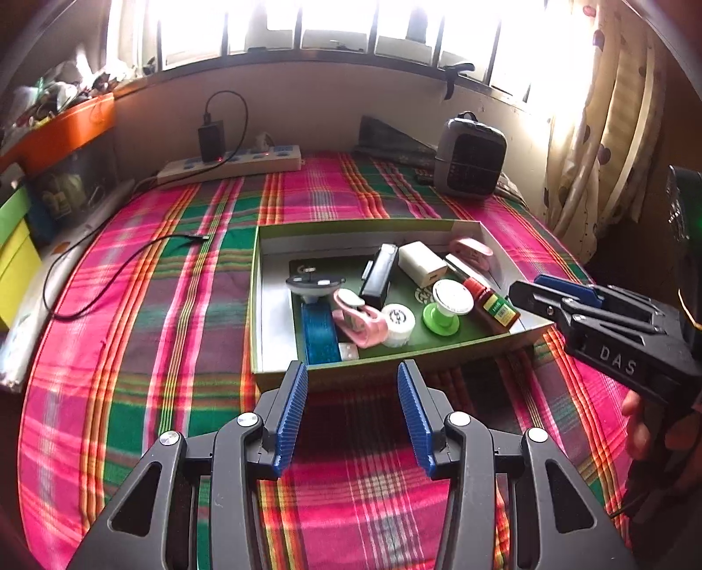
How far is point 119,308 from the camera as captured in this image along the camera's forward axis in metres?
0.19

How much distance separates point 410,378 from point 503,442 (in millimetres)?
45

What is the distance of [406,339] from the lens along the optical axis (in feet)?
0.63

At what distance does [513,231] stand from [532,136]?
0.42m

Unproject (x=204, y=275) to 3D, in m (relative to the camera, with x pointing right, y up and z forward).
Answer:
(-0.138, 0.022, 0.229)

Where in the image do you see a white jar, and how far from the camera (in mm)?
[397,325], 189 mm

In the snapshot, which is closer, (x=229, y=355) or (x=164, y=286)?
(x=229, y=355)

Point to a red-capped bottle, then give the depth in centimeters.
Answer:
[492, 301], 20.2 centimeters

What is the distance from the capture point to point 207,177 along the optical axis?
14.60 inches

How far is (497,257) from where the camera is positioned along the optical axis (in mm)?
257

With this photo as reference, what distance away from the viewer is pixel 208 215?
0.30m

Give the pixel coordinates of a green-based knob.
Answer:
(445, 307)

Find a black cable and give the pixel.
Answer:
(67, 317)

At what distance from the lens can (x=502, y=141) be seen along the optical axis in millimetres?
329

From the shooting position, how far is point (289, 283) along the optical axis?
20.3cm

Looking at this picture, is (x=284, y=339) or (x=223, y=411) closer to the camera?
(x=223, y=411)

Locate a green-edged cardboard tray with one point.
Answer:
(281,373)

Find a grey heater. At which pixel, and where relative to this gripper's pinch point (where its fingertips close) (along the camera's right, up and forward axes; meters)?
(472, 158), offset (0.189, 0.252, 0.219)

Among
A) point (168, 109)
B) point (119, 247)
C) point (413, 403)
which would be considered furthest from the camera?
point (168, 109)

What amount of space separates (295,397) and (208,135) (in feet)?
1.46

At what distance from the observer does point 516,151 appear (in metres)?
0.54

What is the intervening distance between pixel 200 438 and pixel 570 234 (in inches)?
28.35

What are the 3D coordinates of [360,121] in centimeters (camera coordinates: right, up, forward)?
(2.0, 35.2, 45.5)
